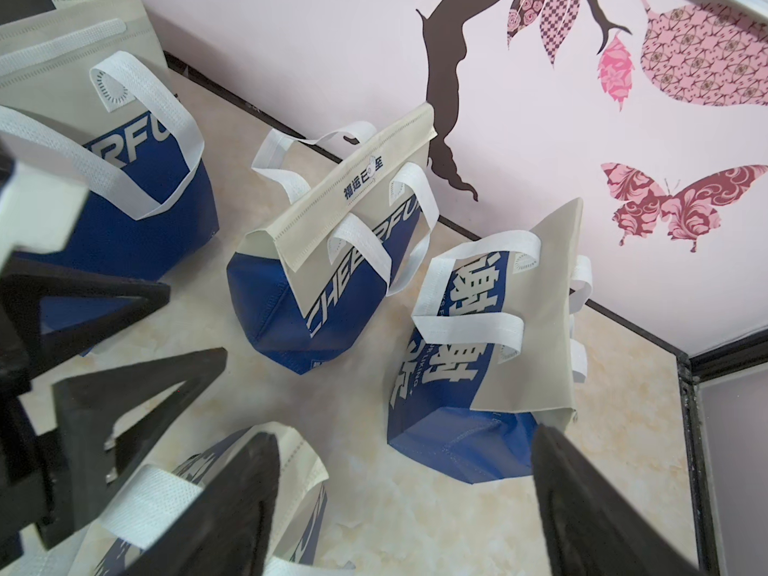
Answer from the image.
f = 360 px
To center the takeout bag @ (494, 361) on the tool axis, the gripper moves 0.072 meters right and 0.126 meters down.
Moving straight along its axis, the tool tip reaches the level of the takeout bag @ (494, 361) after 0.166 meters.
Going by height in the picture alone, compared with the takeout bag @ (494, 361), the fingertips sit lower.
